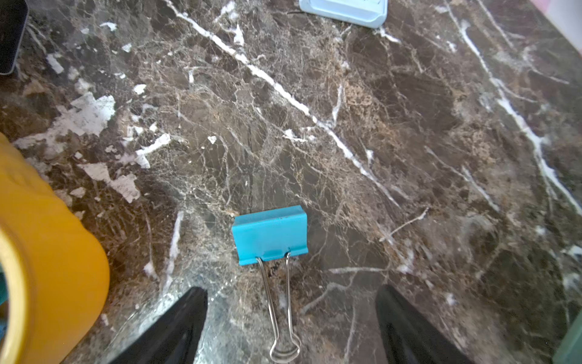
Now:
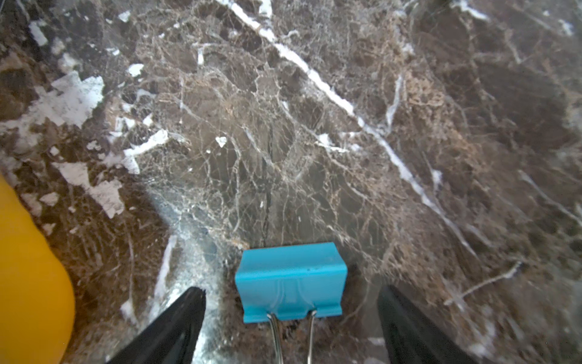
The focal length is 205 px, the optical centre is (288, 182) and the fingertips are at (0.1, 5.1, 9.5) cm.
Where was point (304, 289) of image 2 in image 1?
[280, 236]
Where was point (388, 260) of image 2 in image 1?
[339, 214]
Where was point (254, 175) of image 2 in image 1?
[239, 162]
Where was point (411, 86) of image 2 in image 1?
[349, 91]
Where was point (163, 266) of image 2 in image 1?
[174, 234]
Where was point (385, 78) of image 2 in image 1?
[330, 86]
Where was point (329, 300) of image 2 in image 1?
[299, 244]
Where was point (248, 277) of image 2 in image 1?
[240, 228]
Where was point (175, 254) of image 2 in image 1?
[184, 225]
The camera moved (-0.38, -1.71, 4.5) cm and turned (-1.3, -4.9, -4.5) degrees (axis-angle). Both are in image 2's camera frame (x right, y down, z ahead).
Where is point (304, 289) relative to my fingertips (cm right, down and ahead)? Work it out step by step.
Same point in image 1: (280, 236)
Lens distortion: small
With the camera's turn undone = (280, 236) rotated by (1.3, 4.9, 4.5) degrees = (294, 231)
Shift in y = 231 − 289 = -58 px
Pixels from centre = 231 − 182 = 49 px
Depth = (focal length × move down − pixels from centre × move ahead) ÷ shift = (205 × (-1.71) − 49 × 4.5) ÷ (-58) = (-350.55 − 220.5) ÷ (-58) = -571.05 ÷ (-58) = 9.8 cm
Right of the camera ≈ 0.8 cm
Down from the camera ≈ 4.8 cm
Offset = (right, down, depth) − fingertips = (0.8, 4.8, 9.8) − (0.1, 5.1, 9.5) = (0.7, -0.3, 0.3) cm
Between the fingers? yes
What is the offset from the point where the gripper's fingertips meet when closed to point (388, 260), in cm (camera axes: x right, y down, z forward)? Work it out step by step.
Same point in image 1: (339, 214)
Lens distortion: small
With the camera's turn undone = (339, 214) rotated by (1.3, 4.9, 4.5) degrees = (355, 215)
Shift in y = 215 − 260 = -45 px
Pixels from centre = 215 − 182 = 33 px
Depth = (focal length × move down − pixels from centre × move ahead) ÷ shift = (205 × (-1.71) − 33 × 4.5) ÷ (-45) = (-350.55 − 148.5) ÷ (-45) = -499.05 ÷ (-45) = 11.1 cm
Right of the camera ≈ 5.4 cm
Down from the camera ≈ 3.9 cm
Offset = (right, down, depth) − fingertips = (5.4, 3.9, 11.1) − (0.1, 5.1, 9.5) = (5.3, -1.2, 1.6) cm
Between the fingers? no
